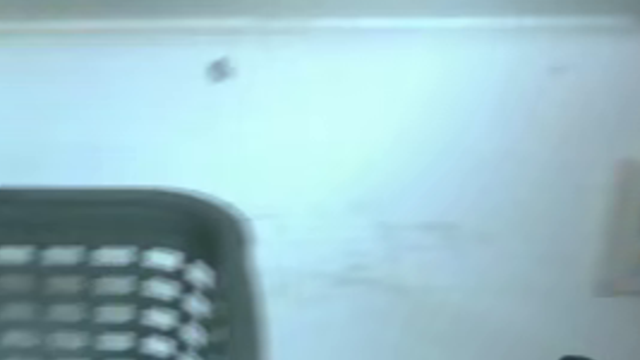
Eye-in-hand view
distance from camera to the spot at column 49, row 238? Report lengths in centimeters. 53.8 cm
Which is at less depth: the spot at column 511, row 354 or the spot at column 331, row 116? the spot at column 331, row 116
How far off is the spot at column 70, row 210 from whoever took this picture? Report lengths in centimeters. 53.4 cm
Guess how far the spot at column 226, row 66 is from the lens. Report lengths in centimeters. 66.1 cm
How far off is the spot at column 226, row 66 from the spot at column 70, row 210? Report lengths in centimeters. 19.9 cm
